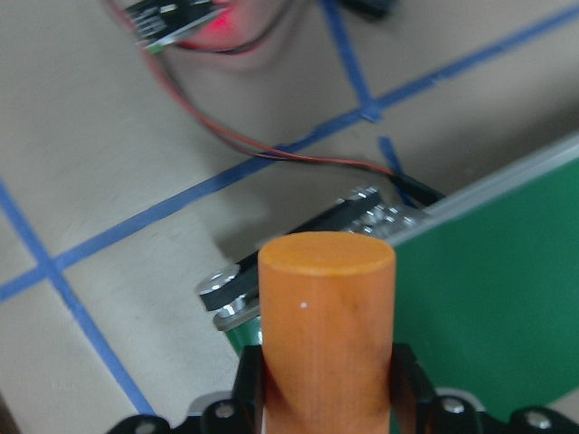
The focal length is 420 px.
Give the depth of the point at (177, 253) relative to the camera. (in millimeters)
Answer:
Approximately 292mm.
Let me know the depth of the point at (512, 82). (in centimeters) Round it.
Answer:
30cm.
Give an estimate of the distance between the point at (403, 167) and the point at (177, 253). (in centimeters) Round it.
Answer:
Straight line: 17cm.
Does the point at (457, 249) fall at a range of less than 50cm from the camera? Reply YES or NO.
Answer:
YES.
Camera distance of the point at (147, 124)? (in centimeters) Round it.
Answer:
About 27cm from the camera.
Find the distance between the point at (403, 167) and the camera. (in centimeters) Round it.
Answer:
Somewhere near 30cm.
